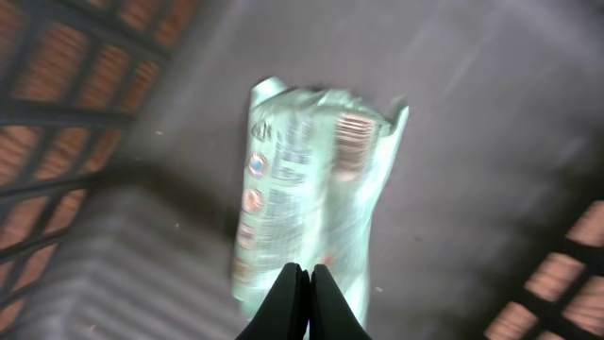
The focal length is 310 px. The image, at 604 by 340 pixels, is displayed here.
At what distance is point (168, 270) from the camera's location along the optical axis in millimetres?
185

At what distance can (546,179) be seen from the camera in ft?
0.593

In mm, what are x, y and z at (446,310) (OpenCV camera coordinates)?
(91, 88, 192)

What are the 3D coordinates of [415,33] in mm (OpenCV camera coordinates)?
(61, -74, 164)

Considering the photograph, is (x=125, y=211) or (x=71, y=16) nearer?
(x=71, y=16)

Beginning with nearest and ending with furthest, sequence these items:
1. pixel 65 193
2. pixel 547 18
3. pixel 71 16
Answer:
1. pixel 71 16
2. pixel 65 193
3. pixel 547 18

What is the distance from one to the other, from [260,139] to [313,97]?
0.117 feet

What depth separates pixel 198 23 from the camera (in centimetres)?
15.1

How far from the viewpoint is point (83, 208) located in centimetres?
16.1

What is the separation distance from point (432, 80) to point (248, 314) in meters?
0.175

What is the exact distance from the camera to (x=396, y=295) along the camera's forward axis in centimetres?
19.2

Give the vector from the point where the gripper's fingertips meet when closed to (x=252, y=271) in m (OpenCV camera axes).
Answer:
(-0.028, 0.025, 0.082)

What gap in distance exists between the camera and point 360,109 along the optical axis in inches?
6.50

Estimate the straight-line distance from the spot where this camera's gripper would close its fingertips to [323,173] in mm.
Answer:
80

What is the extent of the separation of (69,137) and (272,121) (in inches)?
3.47

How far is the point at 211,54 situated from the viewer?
160 millimetres

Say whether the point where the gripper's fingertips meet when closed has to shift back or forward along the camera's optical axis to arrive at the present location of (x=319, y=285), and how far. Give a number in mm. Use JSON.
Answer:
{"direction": "back", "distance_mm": 19}

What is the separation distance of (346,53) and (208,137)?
88mm

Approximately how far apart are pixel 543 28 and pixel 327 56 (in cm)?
11.7

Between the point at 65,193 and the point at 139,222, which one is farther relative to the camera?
the point at 139,222

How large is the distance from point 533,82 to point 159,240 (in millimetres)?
233

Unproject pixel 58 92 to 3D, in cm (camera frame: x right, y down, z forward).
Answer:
(-8.5, -2.7, 10.6)

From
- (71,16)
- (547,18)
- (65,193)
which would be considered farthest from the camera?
(547,18)

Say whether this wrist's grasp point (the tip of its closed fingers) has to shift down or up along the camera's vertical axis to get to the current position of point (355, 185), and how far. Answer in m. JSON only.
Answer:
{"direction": "up", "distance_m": 0.025}

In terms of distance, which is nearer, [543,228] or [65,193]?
[65,193]

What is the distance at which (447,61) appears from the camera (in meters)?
0.168

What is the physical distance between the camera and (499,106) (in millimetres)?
173
